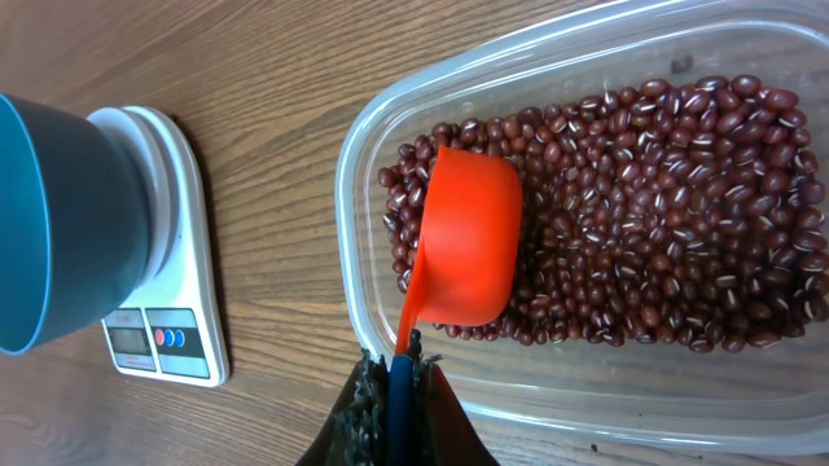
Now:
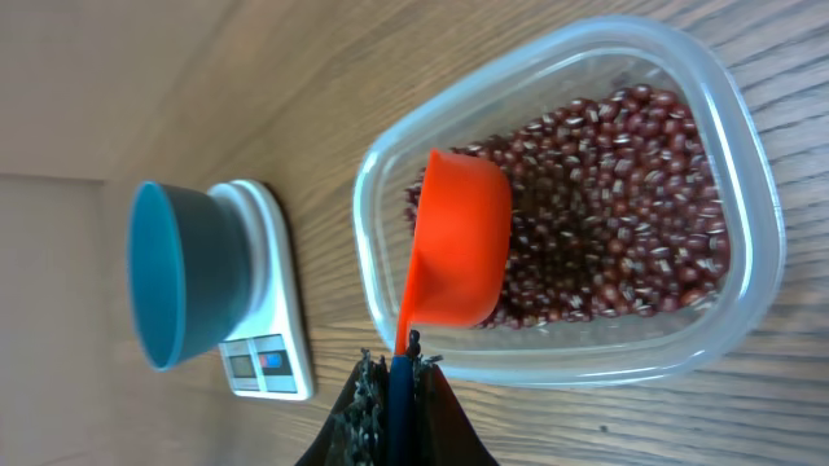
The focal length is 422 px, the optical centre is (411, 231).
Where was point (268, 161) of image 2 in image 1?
[179, 86]
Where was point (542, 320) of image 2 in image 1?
[559, 337]
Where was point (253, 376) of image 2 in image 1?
[146, 353]
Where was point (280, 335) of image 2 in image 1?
[190, 310]
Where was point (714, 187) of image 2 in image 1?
[820, 217]
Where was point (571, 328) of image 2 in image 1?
[586, 346]
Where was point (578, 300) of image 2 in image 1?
[606, 319]
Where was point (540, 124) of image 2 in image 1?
[596, 104]
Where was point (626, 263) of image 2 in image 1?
[672, 284]
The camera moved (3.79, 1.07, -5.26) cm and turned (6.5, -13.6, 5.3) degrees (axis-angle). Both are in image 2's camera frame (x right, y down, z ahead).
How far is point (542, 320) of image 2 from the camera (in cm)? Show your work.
Same point in image 1: (559, 337)
Lens distortion: small
With the camera's turn undone = (559, 337) rotated by (-6.5, 13.6, -5.3) degrees = (707, 386)
Disparity in x = 707 − 542 = 165 px
Pixels from centre = 707 − 411 = 296 px
Depth = (focal length × move right − pixels from centre × move ahead) / disparity = (422 × 3.79 − 296 × (-5.26)) / 165 = (1599.38 − (-1556.96)) / 165 = 3156.34 / 165 = 19.1 cm
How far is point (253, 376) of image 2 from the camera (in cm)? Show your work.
Same point in image 1: (146, 353)
Lens distortion: small
With the camera's turn undone = (146, 353) rotated by (-6.5, 13.6, -5.3) degrees = (275, 409)
Disparity in y = 409 − 376 = 33 px
Pixels from centre = 409 − 231 = 178 px
Depth = (focal length × move down − pixels from centre × move ahead) / disparity = (422 × 1.07 − 178 × (-5.26)) / 33 = (451.54 − (-936.28)) / 33 = 1387.82 / 33 = 42.1 cm
